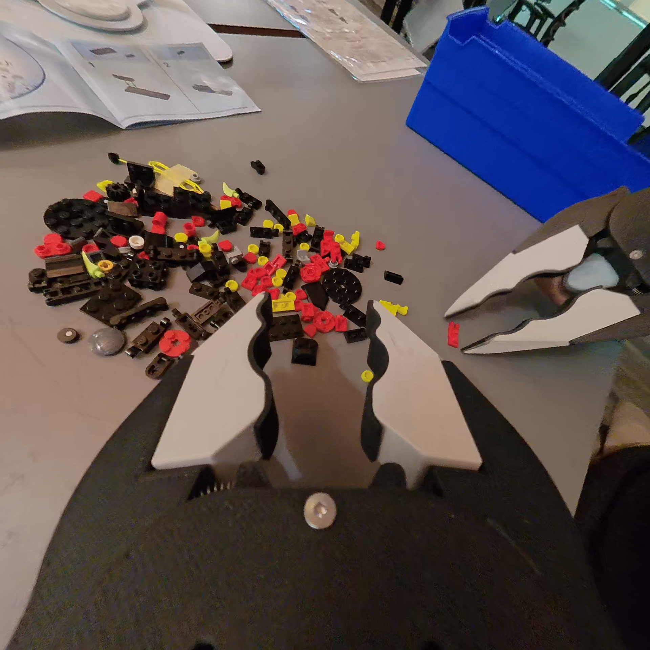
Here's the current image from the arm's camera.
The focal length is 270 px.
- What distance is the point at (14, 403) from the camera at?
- around 4.9 in
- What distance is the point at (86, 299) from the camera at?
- around 6.0 in
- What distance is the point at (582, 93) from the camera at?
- around 15.7 in
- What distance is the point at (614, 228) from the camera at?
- around 6.9 in
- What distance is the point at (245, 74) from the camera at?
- around 12.2 in
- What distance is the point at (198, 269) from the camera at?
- around 6.9 in
